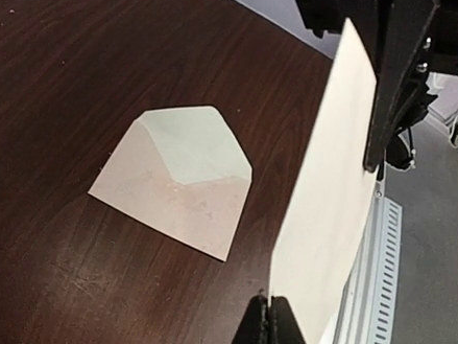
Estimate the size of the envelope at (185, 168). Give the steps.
True size ≈ 16.0 cm
Edge pixels: (123, 137), (245, 199)
Size in pixels = sqrt((245 - 123)^2 + (199 - 137)^2) = 137 px
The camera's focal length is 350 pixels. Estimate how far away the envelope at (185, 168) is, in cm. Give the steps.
Distance = focal length * true size / size in pixels = 350 * 16.0 / 137 = 40.9 cm
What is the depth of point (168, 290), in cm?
30.9
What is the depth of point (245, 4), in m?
0.72
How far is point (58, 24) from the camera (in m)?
0.43
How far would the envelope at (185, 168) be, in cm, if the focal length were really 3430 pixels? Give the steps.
Distance = focal length * true size / size in pixels = 3430 * 16.0 / 137 = 400.6 cm
